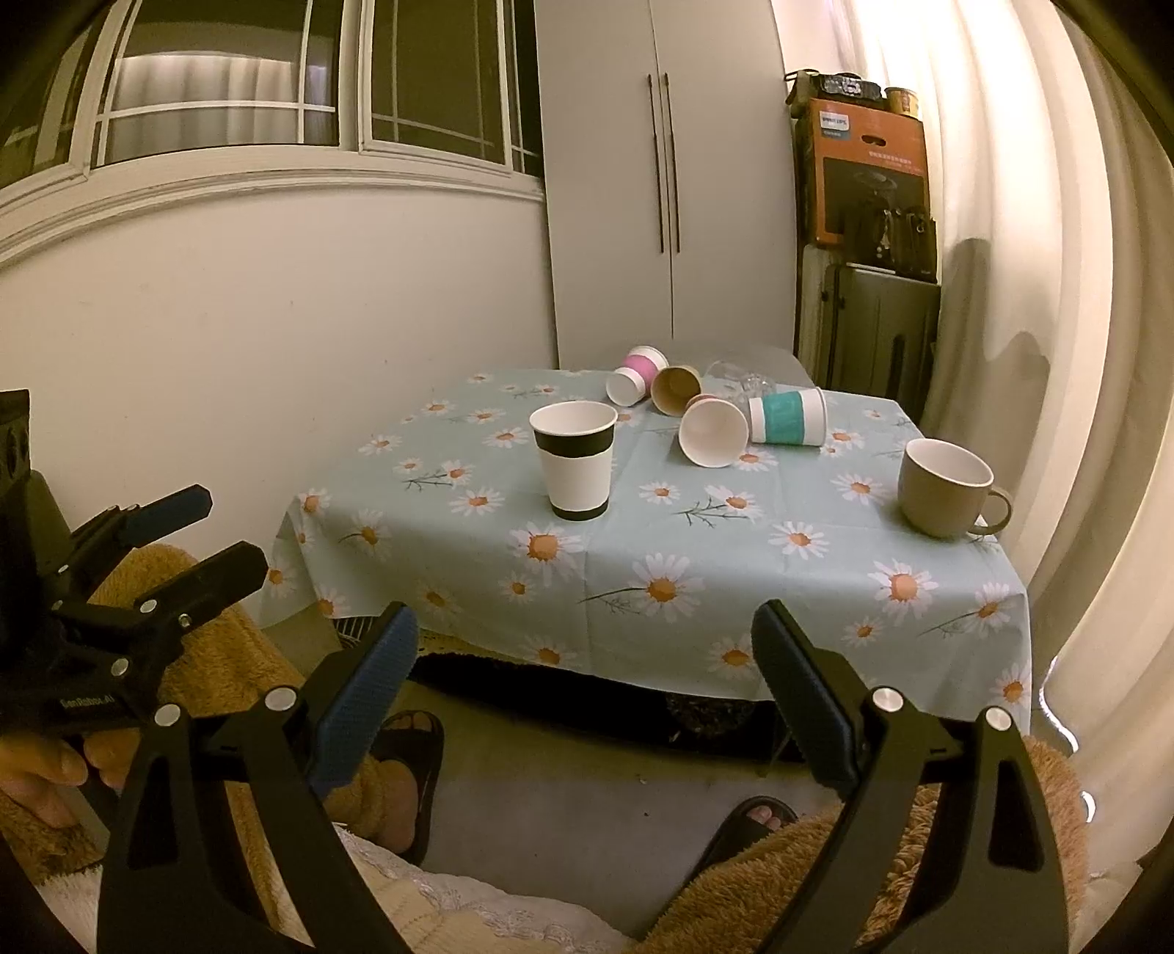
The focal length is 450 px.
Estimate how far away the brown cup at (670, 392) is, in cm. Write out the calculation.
Actual size ≈ 7.6 cm
Endpoints: (655, 408), (694, 369)
Size in pixels = sqrt((694 - 655)^2 + (408 - 369)^2) = 55 px
Depth = focal length * actual size / size in pixels = 450 * 7.6 / 55 = 62.2 cm
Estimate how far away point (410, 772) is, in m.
0.50
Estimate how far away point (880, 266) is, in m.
0.96
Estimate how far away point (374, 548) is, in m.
0.45
